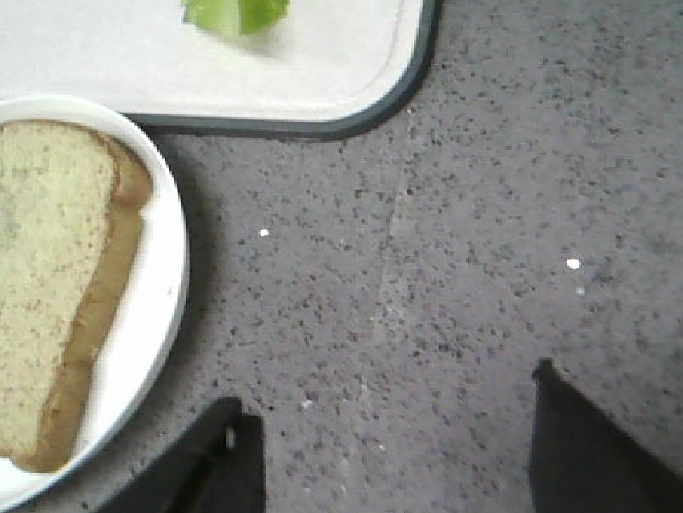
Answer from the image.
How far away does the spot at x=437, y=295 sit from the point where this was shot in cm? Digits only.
27.8

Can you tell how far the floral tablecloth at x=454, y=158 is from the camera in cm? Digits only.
No floral tablecloth visible

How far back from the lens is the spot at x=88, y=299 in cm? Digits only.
29.6

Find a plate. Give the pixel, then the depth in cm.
x=162, y=278, 30.3 cm

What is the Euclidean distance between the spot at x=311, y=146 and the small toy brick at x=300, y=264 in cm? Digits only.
Not found

